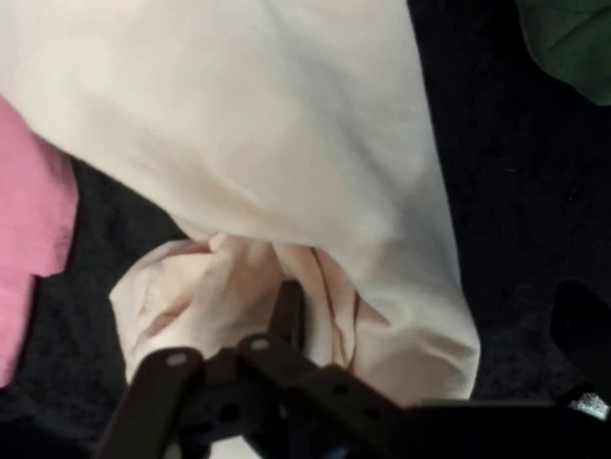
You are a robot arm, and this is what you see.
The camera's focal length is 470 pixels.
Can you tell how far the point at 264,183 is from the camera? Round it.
14 centimeters

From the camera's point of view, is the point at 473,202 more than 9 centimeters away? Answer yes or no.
yes

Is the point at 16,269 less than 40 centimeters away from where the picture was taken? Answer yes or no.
yes

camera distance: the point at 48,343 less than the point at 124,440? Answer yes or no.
no

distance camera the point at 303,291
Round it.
15 centimeters

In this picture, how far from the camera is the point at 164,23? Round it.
13 centimeters

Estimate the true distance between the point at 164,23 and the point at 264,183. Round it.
5 centimeters

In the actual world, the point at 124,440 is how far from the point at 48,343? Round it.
16 centimeters

